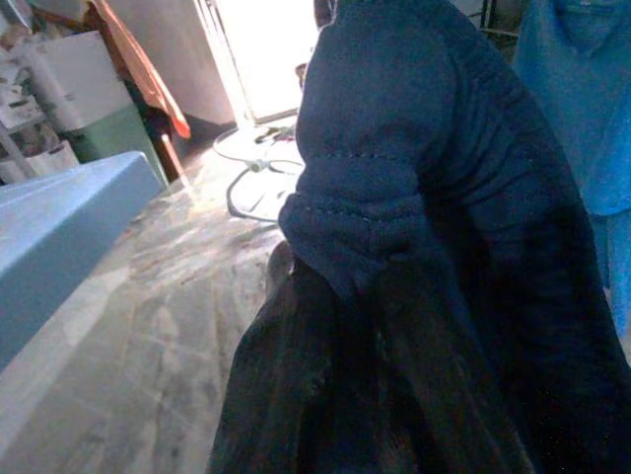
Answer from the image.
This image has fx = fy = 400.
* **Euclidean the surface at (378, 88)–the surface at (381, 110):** 4 millimetres.
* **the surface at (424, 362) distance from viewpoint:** 58 millimetres.
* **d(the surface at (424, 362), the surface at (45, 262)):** 315 millimetres.
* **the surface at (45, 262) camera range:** 288 millimetres.
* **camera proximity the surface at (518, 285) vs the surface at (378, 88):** The surface at (378, 88).
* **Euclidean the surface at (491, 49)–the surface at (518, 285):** 63 millimetres.
